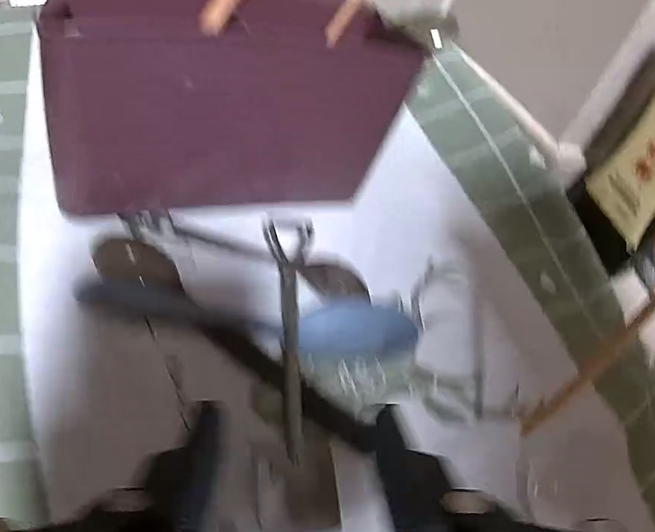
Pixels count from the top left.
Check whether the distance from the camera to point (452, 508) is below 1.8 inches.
No
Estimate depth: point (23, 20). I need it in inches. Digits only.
9.5
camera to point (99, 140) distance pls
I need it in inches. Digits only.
7.1
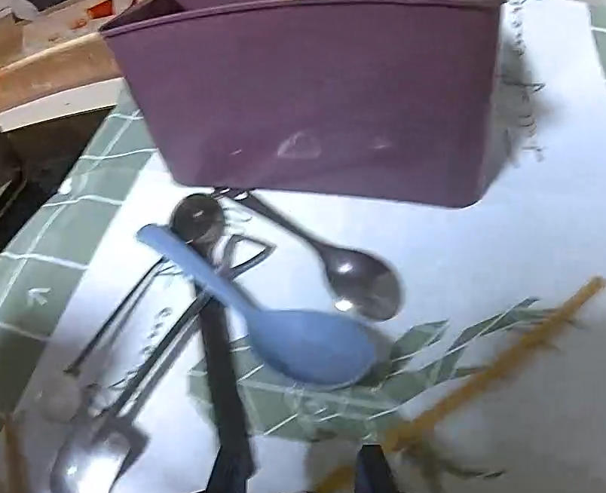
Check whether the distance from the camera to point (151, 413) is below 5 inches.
No
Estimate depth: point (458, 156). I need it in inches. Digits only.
7.9
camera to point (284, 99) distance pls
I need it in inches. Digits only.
8.1
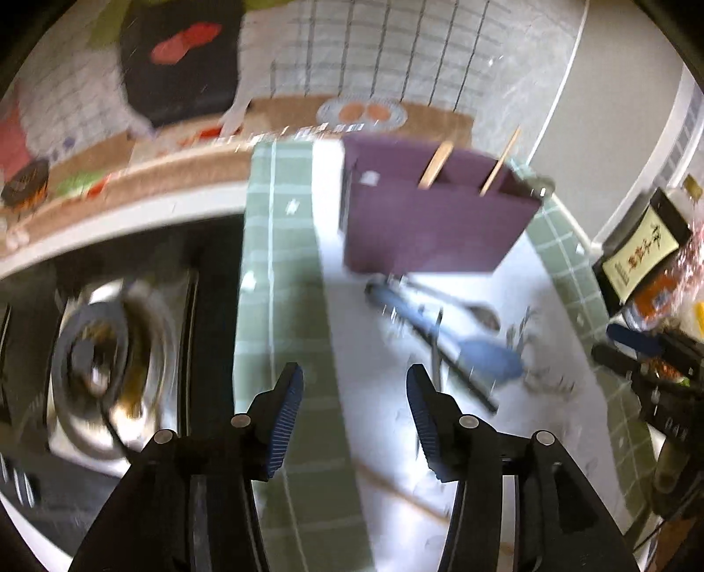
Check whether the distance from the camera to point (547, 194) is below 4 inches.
No
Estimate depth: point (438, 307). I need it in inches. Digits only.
10.0
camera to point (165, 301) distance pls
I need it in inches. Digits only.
8.1
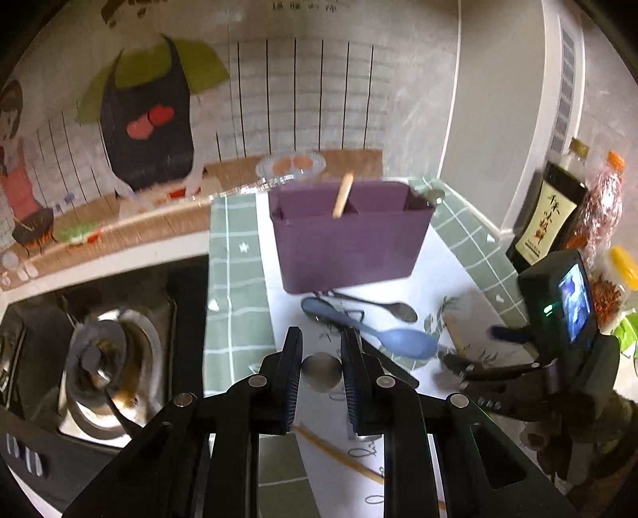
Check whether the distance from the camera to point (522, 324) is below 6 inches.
No
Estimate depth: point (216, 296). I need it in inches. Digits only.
11.4
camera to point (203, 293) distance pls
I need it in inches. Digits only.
11.7
